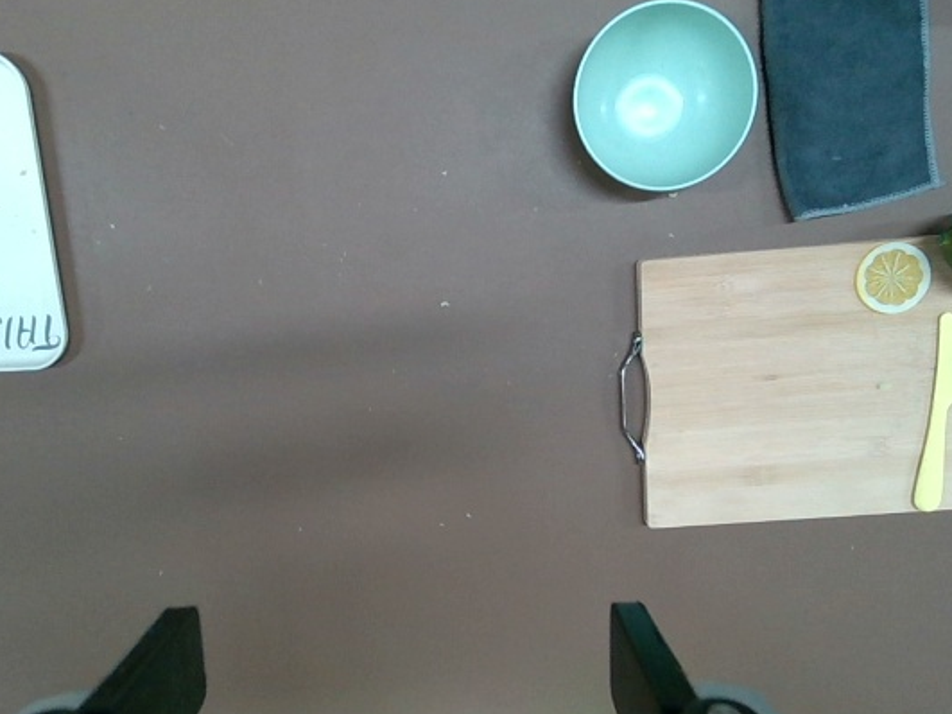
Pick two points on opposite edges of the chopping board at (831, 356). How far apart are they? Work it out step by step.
Actual span ≈ 23.5 cm
Edge pixels: (828, 246), (837, 515)
Span in the image = sqrt((837 - 828)^2 + (515 - 246)^2) = 269 px
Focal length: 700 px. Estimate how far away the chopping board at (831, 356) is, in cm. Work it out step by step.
Depth = focal length * actual span / span in the image = 700 * 23.5 / 269 = 61.2 cm
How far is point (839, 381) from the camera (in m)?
0.58
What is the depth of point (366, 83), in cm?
55.7
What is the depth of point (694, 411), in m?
0.59
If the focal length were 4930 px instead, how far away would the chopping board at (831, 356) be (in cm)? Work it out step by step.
Depth = focal length * actual span / span in the image = 4930 * 23.5 / 269 = 430.7 cm
